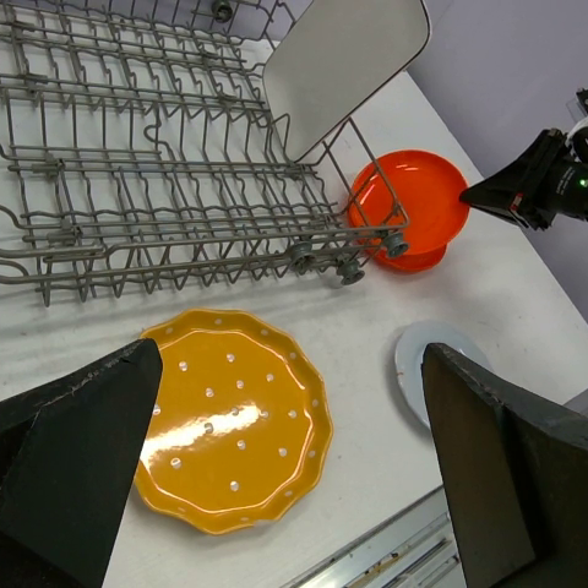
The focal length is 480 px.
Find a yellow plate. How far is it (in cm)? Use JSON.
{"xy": [239, 429], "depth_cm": 42.1}
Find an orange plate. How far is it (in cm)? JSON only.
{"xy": [428, 184], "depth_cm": 62.2}
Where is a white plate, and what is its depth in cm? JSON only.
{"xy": [430, 331], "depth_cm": 58.1}
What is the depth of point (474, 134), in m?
0.908
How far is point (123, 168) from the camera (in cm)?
51.2
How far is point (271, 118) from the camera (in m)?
0.665
